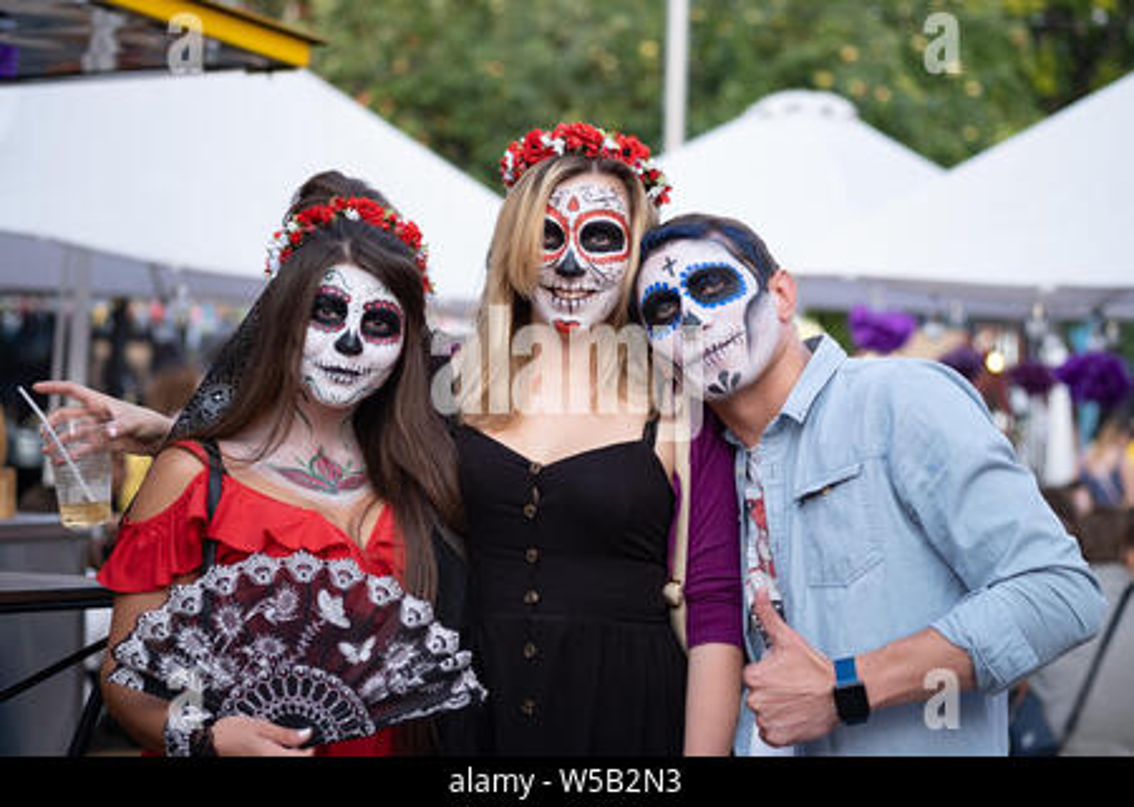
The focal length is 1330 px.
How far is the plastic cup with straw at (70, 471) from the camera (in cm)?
343.2
